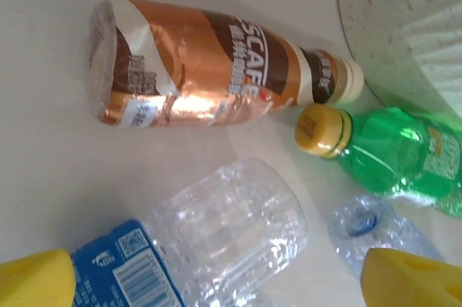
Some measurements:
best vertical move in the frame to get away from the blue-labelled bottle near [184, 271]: up
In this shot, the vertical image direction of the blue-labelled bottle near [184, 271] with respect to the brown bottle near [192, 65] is down.
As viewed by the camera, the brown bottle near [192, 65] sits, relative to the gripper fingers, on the left.
